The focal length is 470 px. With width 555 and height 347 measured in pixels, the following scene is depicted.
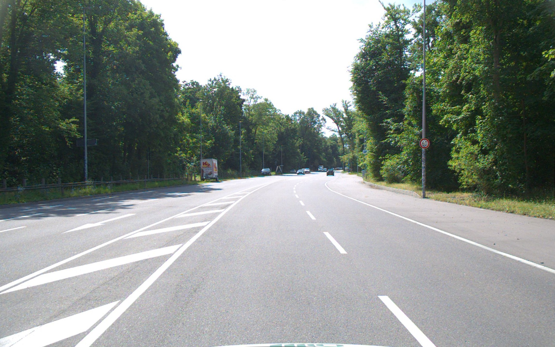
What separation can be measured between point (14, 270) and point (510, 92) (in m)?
24.2

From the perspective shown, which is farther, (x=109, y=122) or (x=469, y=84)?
(x=109, y=122)

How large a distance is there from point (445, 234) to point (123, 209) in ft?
38.5

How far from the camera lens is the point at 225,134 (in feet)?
248

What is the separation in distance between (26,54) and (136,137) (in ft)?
48.4

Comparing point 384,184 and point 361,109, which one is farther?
point 361,109

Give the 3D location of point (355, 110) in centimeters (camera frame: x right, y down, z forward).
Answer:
(819, -635, 5217)

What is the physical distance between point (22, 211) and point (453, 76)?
22.1 meters

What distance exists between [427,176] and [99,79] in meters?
25.8

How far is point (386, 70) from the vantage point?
47.7 meters

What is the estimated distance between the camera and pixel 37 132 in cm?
3335

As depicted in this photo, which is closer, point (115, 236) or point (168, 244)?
point (168, 244)

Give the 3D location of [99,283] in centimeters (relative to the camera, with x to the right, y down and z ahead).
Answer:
(-243, 143, 623)

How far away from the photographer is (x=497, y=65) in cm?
2682

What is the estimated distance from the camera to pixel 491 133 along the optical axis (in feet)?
74.1

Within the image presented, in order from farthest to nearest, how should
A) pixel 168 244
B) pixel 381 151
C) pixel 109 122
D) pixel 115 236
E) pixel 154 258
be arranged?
pixel 381 151
pixel 109 122
pixel 115 236
pixel 168 244
pixel 154 258

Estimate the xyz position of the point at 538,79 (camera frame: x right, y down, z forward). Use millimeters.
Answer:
(12808, -4341, 23325)

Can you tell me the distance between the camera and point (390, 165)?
43.2 metres

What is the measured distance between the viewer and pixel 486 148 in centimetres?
2742

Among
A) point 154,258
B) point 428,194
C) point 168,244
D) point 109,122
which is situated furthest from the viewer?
point 109,122

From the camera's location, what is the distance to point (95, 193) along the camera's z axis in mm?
26298

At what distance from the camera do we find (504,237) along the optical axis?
36.2 feet

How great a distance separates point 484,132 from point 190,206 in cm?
1455
